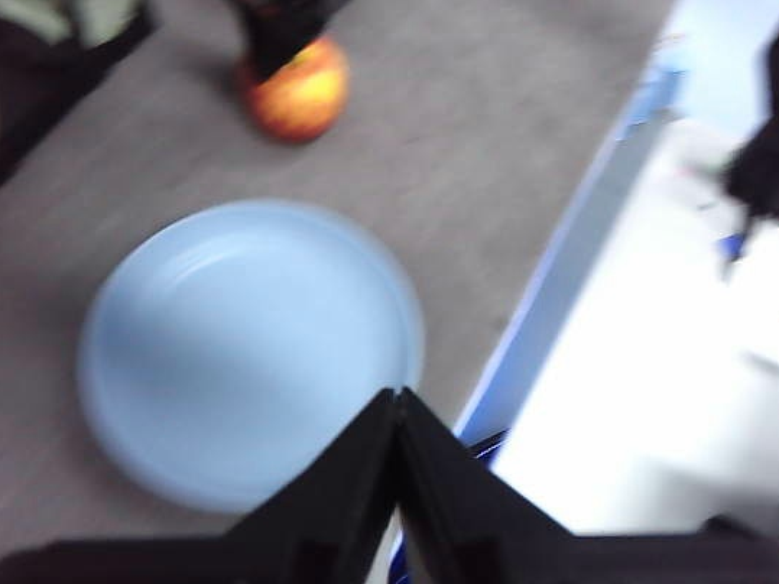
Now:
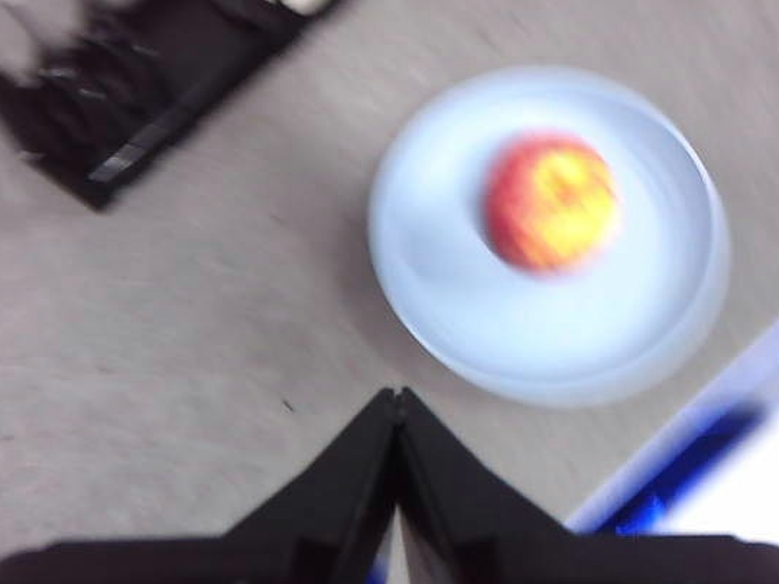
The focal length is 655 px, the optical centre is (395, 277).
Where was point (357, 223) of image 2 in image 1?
[66, 389]
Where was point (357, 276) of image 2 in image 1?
[76, 446]
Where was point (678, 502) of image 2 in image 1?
hidden
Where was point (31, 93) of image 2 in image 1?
out of view
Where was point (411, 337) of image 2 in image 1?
[148, 493]
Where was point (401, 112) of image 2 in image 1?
[93, 264]
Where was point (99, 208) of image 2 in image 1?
out of view
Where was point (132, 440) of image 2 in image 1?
out of view
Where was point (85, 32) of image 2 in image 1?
out of view
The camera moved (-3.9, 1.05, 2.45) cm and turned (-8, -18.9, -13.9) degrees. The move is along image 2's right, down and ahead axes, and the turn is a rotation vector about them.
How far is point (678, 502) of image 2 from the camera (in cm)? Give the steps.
Same point in image 1: hidden, so can't triangulate
Estimated depth ≈ 35.1 cm
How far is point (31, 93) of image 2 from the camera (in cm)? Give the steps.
Same point in image 1: out of view, so can't triangulate
Estimated depth ≈ 46.1 cm
